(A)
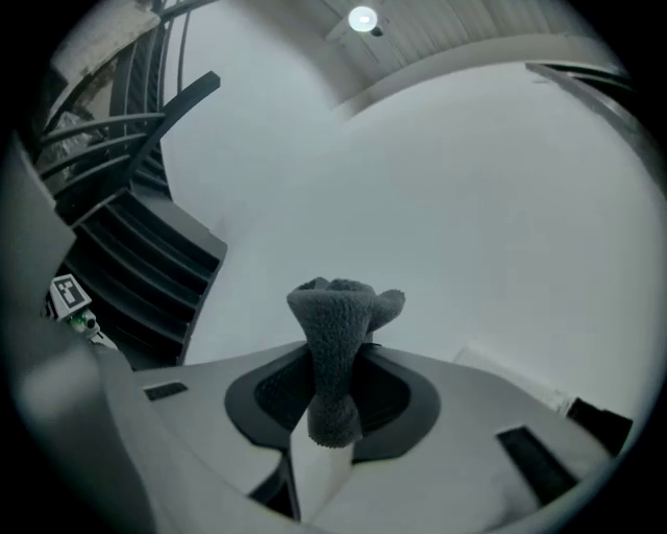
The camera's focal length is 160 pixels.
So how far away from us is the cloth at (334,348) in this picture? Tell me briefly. Looks like 7.7 cm.
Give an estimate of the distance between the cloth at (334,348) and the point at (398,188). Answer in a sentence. I'd say 27.3 cm.
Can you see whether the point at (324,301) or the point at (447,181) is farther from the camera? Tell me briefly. the point at (447,181)
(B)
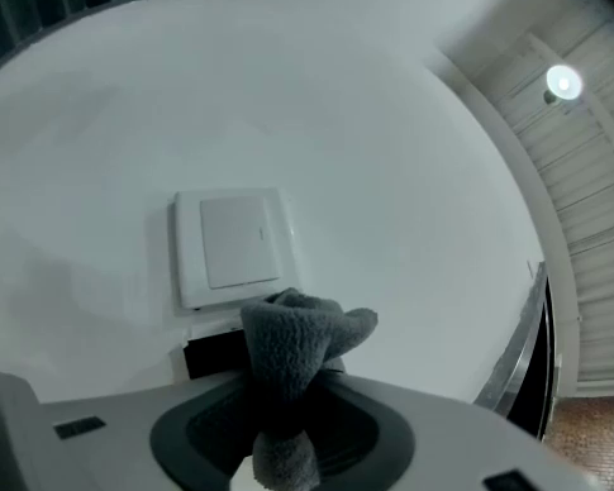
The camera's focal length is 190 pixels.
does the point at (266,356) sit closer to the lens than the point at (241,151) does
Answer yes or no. yes
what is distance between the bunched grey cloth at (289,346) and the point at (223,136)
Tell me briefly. 17.5 cm or so.
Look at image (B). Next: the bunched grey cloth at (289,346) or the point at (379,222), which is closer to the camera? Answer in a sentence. The bunched grey cloth at (289,346) is in front.
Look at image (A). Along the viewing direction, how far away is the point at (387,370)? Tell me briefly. Depth: 6.2 cm.
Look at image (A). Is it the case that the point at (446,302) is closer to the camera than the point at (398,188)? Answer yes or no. yes
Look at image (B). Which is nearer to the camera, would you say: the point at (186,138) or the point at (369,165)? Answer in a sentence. The point at (186,138) is closer.
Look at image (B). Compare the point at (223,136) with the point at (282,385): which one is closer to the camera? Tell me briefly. Going with the point at (282,385).
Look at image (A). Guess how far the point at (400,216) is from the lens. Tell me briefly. Maybe 21.3 cm.
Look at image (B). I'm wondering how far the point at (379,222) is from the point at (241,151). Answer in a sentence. The distance is about 14.2 cm.
